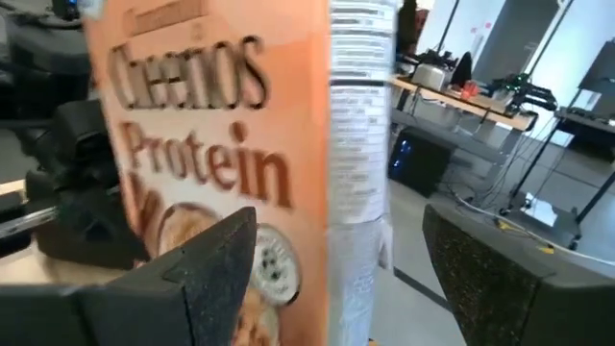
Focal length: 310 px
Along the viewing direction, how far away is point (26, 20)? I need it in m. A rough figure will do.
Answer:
I'd say 0.27 metres.
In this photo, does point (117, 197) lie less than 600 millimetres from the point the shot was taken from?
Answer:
Yep.
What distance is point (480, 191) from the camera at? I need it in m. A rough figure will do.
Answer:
About 2.98 metres from the camera.
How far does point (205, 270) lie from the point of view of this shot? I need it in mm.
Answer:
Depth: 66 millimetres.
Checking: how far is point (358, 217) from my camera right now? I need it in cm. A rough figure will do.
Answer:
12 centimetres, roughly.
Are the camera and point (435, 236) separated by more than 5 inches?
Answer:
Nope.
